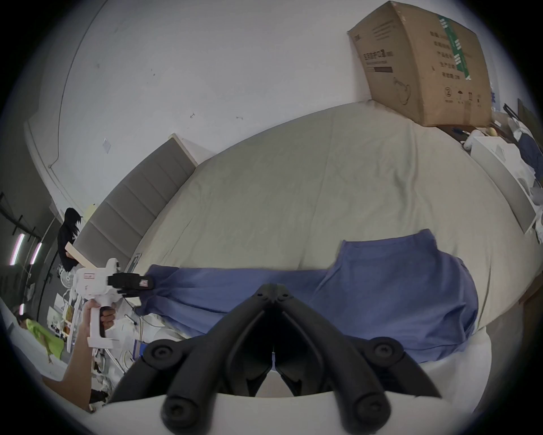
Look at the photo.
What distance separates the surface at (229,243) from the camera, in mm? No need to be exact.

approx. 380mm

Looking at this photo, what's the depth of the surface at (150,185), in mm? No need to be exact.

approx. 898mm

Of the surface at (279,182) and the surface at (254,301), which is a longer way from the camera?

the surface at (279,182)

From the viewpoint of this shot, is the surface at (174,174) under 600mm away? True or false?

false

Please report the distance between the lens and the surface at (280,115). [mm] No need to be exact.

approx. 976mm

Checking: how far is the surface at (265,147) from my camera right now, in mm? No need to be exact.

approx. 748mm

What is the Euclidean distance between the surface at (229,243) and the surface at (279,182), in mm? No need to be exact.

approx. 224mm

